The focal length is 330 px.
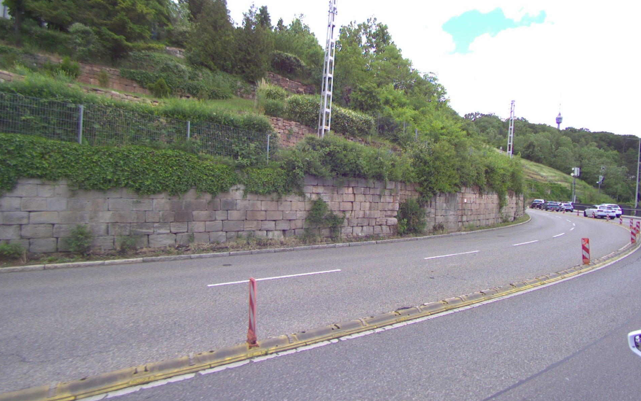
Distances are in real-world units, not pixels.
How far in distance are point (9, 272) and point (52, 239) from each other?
1.05m

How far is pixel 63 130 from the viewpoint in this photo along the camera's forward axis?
27.9ft

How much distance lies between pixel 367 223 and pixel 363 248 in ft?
8.39

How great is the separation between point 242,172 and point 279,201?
156 cm

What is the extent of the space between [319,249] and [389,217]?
4543mm

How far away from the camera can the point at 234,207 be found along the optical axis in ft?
33.1

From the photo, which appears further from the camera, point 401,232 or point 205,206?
point 401,232

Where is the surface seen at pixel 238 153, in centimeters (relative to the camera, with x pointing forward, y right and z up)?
(1048, -258, 143)

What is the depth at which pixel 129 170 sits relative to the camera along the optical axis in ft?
28.0

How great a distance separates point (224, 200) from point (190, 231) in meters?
1.28

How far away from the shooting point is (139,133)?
30.4ft

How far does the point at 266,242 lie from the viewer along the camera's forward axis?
34.0ft

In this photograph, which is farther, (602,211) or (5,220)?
(602,211)

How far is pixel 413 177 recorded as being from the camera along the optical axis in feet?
51.0

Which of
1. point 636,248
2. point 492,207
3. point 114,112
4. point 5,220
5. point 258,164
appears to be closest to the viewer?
point 5,220

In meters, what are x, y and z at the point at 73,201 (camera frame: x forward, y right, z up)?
(8.05, -5.96, -0.02)

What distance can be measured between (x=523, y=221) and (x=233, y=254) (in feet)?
77.2

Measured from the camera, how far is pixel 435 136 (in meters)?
17.4

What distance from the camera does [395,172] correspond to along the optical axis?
14.2 meters

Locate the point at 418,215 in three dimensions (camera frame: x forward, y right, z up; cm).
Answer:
(1499, 445, -64)

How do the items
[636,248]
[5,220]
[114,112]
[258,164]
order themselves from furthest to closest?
[636,248], [258,164], [114,112], [5,220]

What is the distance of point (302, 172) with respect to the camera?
37.5 feet

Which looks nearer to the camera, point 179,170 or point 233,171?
point 179,170
